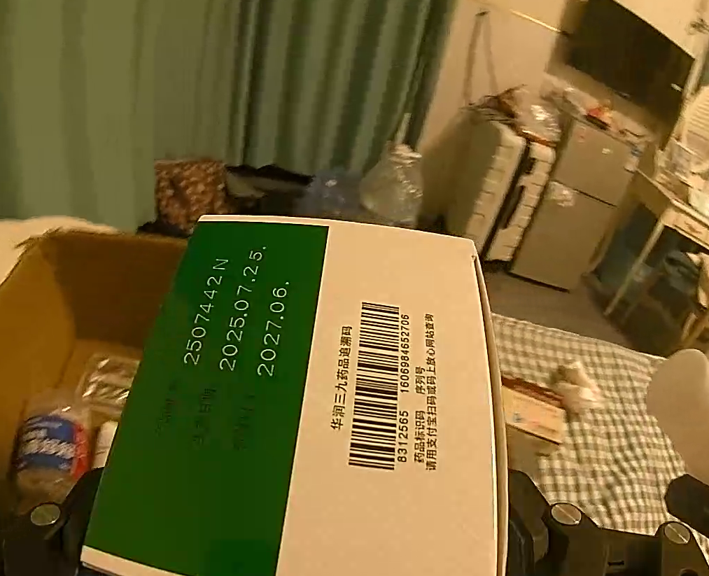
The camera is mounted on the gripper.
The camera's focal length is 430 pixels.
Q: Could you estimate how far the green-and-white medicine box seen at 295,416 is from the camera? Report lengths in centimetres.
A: The camera is 8 centimetres from the green-and-white medicine box seen at 295,416.
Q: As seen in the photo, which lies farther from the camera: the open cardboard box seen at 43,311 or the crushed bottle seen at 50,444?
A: The open cardboard box sits farther back.
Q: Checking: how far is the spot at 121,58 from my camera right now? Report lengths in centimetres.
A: The spot at 121,58 sits about 81 centimetres away.
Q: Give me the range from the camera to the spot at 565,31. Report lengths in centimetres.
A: The spot at 565,31 sits about 156 centimetres away.
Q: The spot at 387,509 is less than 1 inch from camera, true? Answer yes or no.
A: No
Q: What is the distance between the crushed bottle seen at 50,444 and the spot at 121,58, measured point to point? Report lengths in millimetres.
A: roughly 929 millimetres
